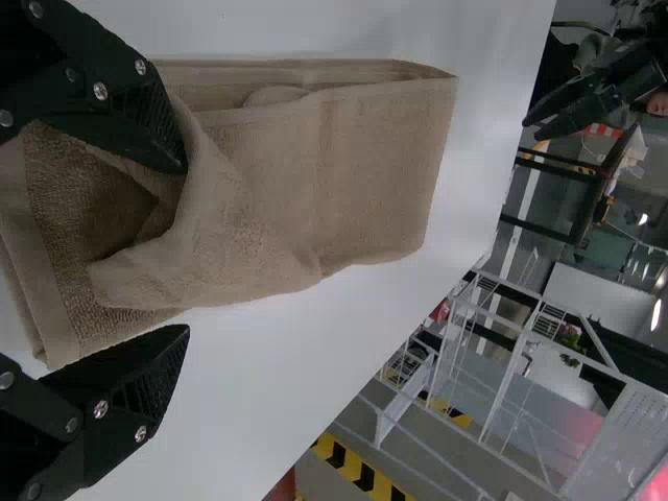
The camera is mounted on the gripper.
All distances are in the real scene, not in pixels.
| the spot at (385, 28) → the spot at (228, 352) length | 33.5 centimeters |
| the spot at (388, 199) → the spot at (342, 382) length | 32.7 centimeters |
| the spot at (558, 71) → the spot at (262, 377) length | 227.8 centimeters |
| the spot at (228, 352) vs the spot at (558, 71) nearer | the spot at (228, 352) |
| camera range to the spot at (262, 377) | 43.0 centimeters |
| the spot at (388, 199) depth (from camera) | 39.0 centimeters |
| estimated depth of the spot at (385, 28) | 38.5 centimeters |
